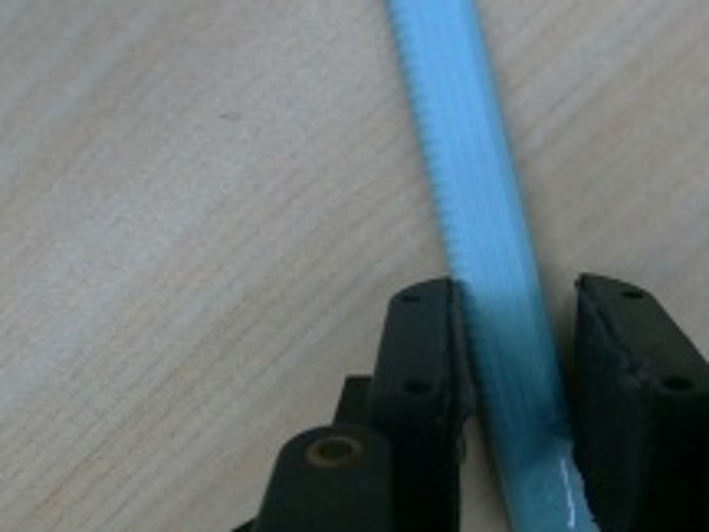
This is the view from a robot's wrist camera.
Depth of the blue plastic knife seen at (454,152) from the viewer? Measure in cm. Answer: 10.4 cm
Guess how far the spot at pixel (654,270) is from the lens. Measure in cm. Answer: 10.4 cm
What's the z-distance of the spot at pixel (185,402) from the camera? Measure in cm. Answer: 11.7 cm
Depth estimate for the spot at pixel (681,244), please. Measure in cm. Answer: 10.4 cm
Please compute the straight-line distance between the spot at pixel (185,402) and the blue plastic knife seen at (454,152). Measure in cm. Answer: 5.7 cm
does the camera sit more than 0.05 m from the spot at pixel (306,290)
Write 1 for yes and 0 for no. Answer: 1
